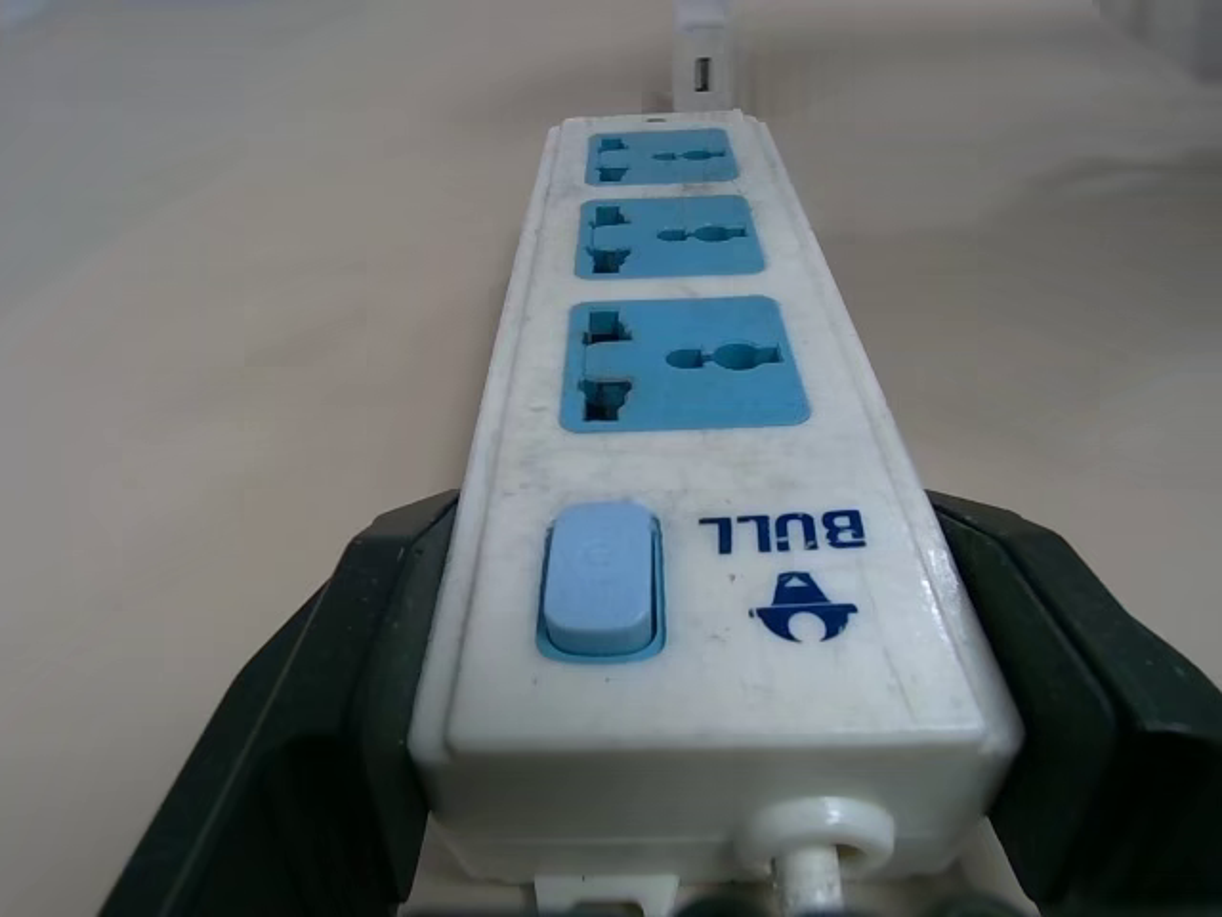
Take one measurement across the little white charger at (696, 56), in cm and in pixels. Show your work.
Actual size ≈ 2.0 cm
Opposite edges: (673, 56), (734, 56)
Size in pixels = 734 − 673 = 61 px
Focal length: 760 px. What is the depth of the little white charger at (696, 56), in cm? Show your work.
Distance from the camera = focal length × actual size ÷ size in pixels = 760 × 2.0 ÷ 61 = 24.9 cm
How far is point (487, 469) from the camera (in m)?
0.091
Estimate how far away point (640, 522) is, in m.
0.078
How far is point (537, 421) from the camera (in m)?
0.098
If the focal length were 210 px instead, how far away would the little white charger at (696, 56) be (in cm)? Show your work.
Distance from the camera = focal length × actual size ÷ size in pixels = 210 × 2.0 ÷ 61 = 6.9 cm
